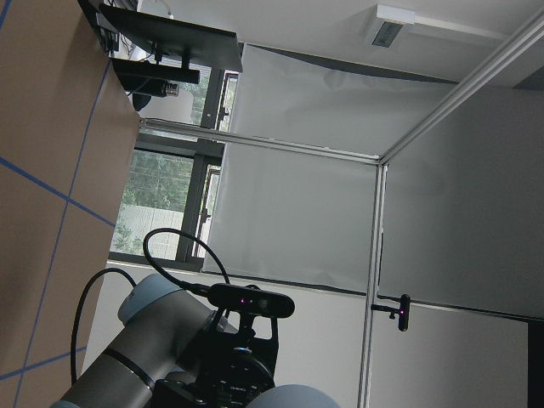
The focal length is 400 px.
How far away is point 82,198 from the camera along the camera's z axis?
1.046m

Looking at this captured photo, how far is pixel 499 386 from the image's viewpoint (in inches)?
103.37

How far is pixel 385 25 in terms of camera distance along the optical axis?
99.55 inches

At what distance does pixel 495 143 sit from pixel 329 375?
6.985 feet

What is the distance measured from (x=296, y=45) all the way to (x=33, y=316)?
8.745ft

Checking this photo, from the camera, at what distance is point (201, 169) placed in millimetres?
3017

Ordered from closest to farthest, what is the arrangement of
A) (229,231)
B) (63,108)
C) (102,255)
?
(63,108), (102,255), (229,231)

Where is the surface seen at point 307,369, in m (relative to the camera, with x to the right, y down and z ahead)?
(0.219, 1.027, 2.491)

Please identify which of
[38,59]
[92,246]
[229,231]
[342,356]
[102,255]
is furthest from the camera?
[229,231]

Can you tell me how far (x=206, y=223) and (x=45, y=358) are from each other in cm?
203.5

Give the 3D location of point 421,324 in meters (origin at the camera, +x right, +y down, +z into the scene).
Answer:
(1.003, 0.796, 2.666)

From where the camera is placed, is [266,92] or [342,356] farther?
[266,92]

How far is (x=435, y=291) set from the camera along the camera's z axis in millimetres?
2779

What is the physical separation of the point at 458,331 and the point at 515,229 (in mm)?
884

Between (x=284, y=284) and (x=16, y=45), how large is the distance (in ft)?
7.296

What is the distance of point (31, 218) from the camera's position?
2.662 feet

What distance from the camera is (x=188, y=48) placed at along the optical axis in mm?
1095

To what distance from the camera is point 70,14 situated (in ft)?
2.748

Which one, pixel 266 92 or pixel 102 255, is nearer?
pixel 102 255

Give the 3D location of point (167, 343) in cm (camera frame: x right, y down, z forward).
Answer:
(-12.7, 16.5, 47.5)

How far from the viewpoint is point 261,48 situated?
10.197ft

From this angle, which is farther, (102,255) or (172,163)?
(172,163)

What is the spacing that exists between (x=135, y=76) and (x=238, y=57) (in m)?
0.343
